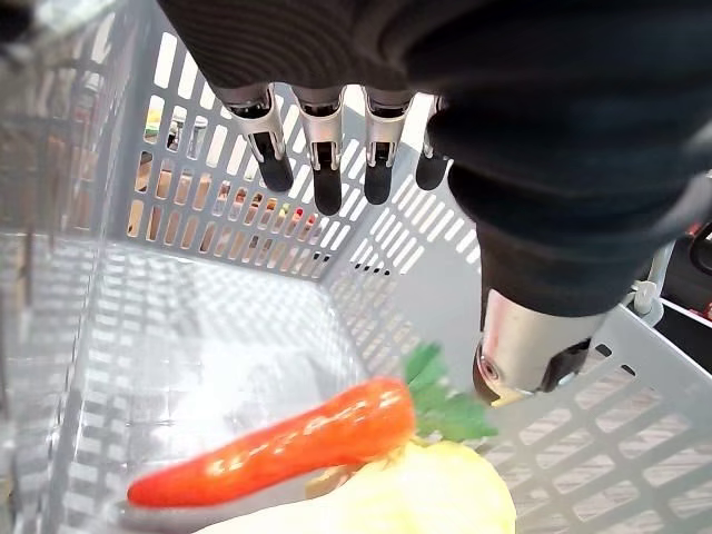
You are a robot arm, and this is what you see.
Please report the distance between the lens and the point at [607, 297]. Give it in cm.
The camera is 9.5 centimetres from the point at [607, 297].
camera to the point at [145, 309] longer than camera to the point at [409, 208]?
No
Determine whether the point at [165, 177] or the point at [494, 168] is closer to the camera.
Going with the point at [494, 168].
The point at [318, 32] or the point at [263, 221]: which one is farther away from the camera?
the point at [263, 221]
